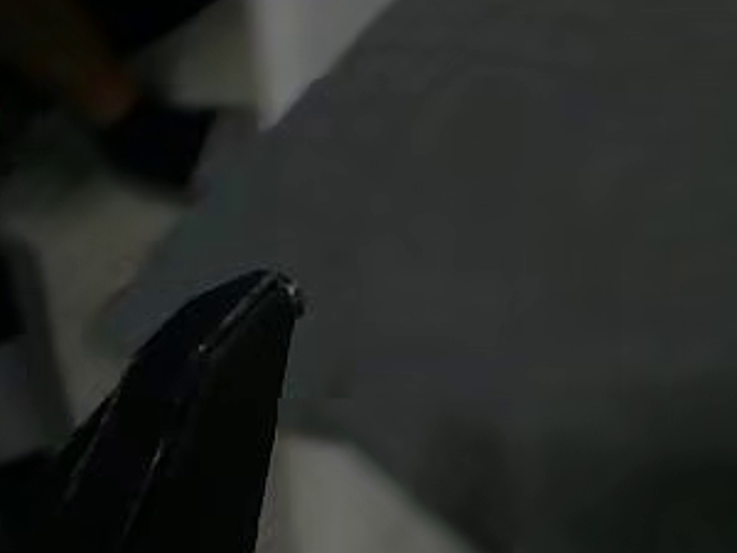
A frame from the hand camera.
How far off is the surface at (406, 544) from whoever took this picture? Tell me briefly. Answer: Around 28.0 cm.
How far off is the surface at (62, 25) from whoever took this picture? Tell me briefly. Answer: Around 97.4 cm.
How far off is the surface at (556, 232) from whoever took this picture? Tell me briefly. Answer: Around 27.3 cm.
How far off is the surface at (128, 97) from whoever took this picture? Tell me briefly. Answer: Around 103.3 cm.
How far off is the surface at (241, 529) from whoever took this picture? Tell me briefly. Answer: Around 10.2 cm.
